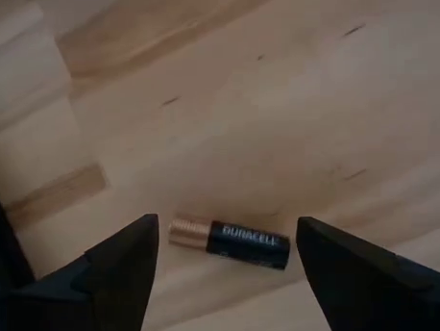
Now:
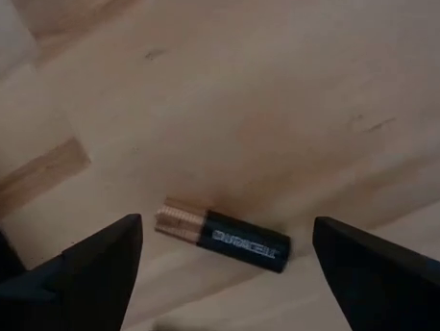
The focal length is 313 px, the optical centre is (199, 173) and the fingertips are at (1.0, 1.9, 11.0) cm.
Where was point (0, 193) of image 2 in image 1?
[22, 209]
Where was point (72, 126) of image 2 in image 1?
[94, 154]
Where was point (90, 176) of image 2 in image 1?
[107, 197]
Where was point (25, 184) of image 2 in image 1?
[46, 201]
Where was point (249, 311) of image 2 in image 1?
[247, 327]
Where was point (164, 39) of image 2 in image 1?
[181, 89]
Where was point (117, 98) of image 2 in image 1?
[137, 133]
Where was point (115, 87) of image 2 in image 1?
[136, 123]
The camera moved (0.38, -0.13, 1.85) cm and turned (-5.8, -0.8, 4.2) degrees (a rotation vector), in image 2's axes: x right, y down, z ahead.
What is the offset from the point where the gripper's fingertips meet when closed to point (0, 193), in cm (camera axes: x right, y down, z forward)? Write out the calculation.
In image 1: (22, 209)
Lens distortion: small
Without the rotation = (22, 209) rotated by (5.8, 0.8, -4.2) degrees = (31, 190)
Parallax in x = 31 - 0 = 31 px
Pixels from centre = 31 - 199 = -168 px
Depth = (focal length · move right - pixels from centre · move ahead) / parallax = (313 · 0.38 - (-168) · 1.85) / 31 = (118.94 - (-310.8)) / 31 = 429.74 / 31 = 13.9 cm
Right of the camera = (x - centre x) · depth / focal length = (0 - 199) · 13.9 / 313 = -8.8 cm
Down from the camera = (y - centre y) · depth / focal length = (193 - 173) · 13.9 / 313 = 0.9 cm
Offset = (right, down, depth) - fingertips = (-8.8, 0.9, 13.9) - (1.0, 1.9, 11.0) = (-9.8, -1.0, 2.9) cm
Would the fingertips close on that exact spot? no
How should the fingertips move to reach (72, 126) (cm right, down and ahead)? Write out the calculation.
In image 1: (94, 154)
Lens distortion: small
Without the rotation = (94, 154) rotated by (5.8, 0.8, -4.2) degrees = (96, 130)
Parallax in x = 96 - 72 = 24 px
Pixels from centre = 96 - 199 = -103 px
Depth = (focal length · move right - pixels from centre · move ahead) / parallax = (313 · 0.38 - (-103) · 1.85) / 24 = (118.94 - (-190.55)) / 24 = 309.49 / 24 = 12.9 cm
Right of the camera = (x - centre x) · depth / focal length = (72 - 199) · 12.9 / 313 = -5.2 cm
Down from the camera = (y - centre y) · depth / focal length = (126 - 173) · 12.9 / 313 = -1.9 cm
Offset = (right, down, depth) - fingertips = (-5.2, -1.9, 12.9) - (1.0, 1.9, 11.0) = (-6.2, -3.8, 1.9) cm
Would the fingertips close on that exact spot? no
